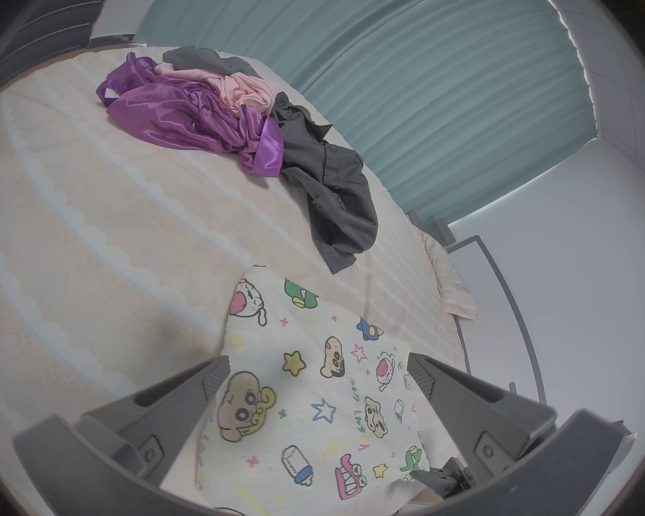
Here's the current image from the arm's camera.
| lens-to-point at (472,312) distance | 1.049 meters |
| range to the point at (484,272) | 1.183 meters |
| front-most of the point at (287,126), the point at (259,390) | The point at (259,390) |
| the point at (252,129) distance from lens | 0.213 meters |
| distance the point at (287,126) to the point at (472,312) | 1.437 meters |
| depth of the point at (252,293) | 0.168 meters |
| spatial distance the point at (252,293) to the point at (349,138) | 1.447 meters |
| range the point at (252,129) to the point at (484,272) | 1.665 meters |
